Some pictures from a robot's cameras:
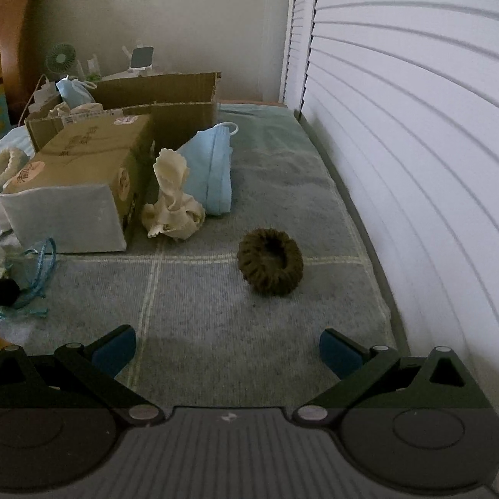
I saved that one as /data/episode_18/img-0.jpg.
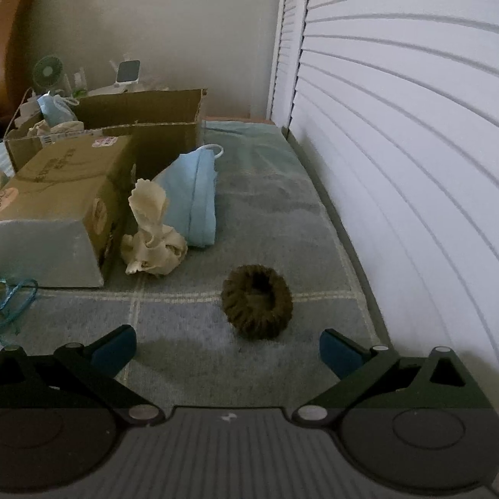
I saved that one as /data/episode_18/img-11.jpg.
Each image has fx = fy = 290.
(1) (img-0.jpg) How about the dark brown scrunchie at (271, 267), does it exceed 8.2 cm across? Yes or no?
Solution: no
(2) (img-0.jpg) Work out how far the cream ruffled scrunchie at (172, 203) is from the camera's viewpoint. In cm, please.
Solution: It's 17.0 cm away.
